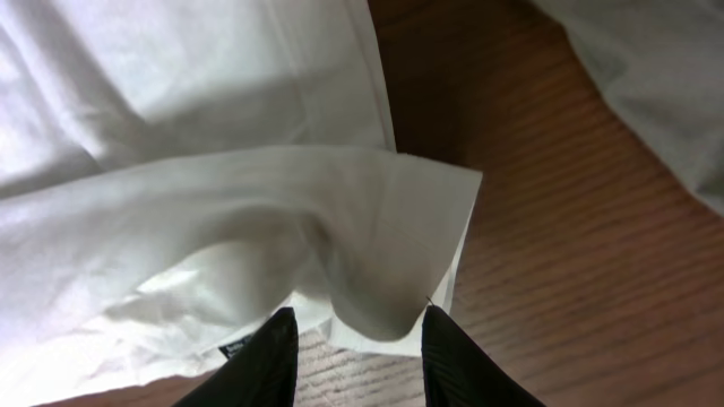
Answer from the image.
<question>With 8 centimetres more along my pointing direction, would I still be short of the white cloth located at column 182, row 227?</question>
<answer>No.</answer>
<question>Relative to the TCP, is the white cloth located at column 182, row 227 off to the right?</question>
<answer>No.</answer>
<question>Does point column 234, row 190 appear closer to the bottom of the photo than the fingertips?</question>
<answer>No.</answer>
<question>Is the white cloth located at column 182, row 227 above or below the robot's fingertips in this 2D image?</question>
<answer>Above.</answer>
